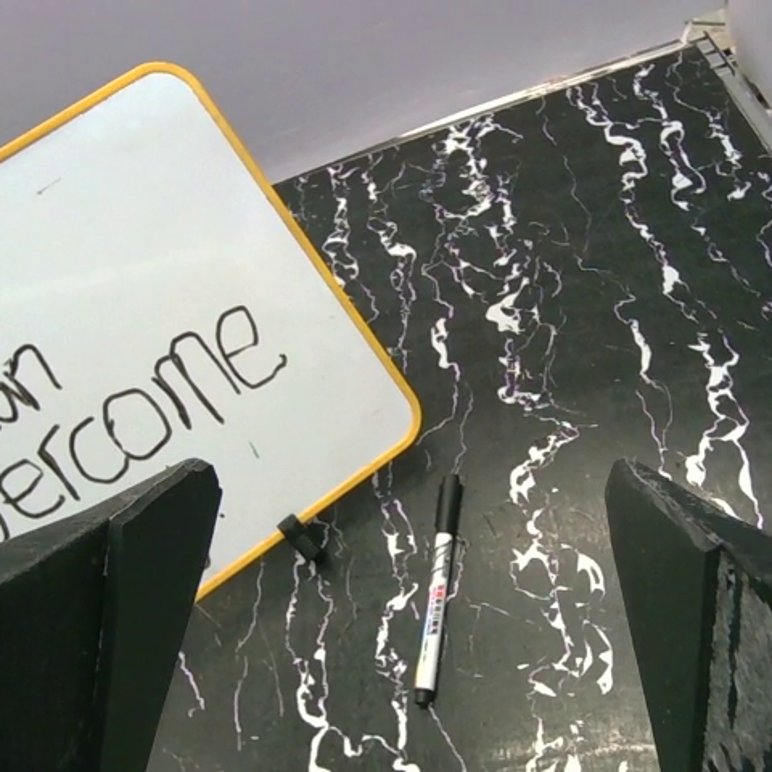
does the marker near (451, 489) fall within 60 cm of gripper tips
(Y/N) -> Y.
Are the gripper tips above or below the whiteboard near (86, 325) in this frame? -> In the frame, the gripper tips are below the whiteboard near (86, 325).
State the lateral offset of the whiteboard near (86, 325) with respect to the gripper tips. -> 20 cm left.
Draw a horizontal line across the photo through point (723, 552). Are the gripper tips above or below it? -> In the photo, the gripper tips are above point (723, 552).
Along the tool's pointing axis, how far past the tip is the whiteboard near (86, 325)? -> About 21 cm along the axis.
